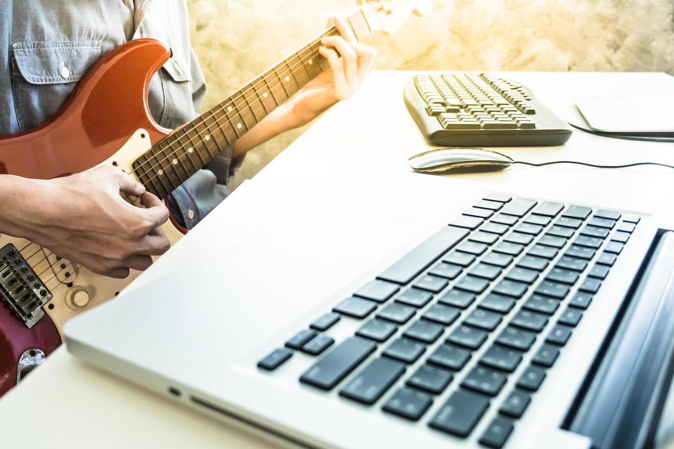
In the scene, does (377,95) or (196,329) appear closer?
(196,329)

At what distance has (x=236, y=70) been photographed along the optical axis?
5.23ft

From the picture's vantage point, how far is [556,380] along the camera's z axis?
0.86 ft

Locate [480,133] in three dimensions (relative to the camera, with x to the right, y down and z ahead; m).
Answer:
(0.19, -0.12, 0.72)

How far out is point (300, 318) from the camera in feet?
1.03

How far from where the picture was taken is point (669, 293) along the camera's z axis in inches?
13.9

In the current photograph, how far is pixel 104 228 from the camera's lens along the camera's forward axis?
0.67 meters

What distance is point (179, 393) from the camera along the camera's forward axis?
273 millimetres

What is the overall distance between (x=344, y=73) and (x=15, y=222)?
598mm

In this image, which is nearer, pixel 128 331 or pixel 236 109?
pixel 128 331

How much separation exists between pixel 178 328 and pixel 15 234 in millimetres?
459

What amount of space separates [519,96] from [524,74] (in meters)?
0.44

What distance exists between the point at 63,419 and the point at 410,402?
0.59 ft

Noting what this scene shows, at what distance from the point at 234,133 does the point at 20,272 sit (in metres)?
0.39

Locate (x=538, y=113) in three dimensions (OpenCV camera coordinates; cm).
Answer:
(29, -16, 78)

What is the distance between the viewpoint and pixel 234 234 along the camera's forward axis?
0.45m

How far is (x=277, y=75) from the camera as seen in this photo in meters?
0.95

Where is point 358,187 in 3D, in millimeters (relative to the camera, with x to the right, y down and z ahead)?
(22, -38, 551)

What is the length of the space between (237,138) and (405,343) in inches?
27.6

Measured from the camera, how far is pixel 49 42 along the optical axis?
78cm

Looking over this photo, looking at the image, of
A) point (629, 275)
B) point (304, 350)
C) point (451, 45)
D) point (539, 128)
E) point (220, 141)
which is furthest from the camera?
point (451, 45)

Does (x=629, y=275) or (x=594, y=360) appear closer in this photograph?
(x=594, y=360)

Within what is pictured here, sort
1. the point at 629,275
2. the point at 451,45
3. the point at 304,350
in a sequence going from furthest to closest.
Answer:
the point at 451,45
the point at 629,275
the point at 304,350
